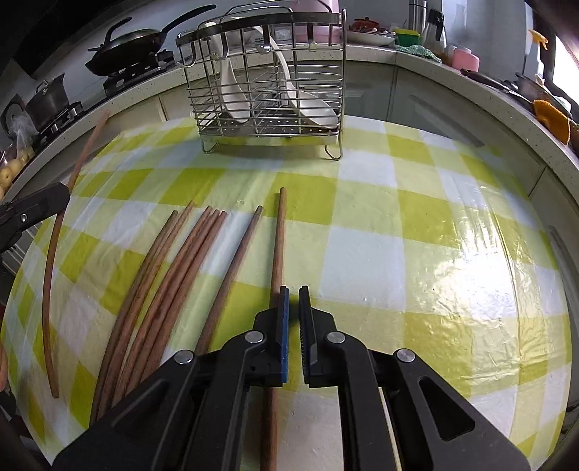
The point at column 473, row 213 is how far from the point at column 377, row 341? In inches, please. Around 7in.
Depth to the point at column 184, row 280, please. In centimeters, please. It's 14cm away.
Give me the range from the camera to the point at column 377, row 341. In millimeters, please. About 115mm.
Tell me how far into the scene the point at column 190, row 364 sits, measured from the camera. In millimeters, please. 63mm from the camera.
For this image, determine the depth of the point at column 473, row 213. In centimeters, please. 17cm, roughly.
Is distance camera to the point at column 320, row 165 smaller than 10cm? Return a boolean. false
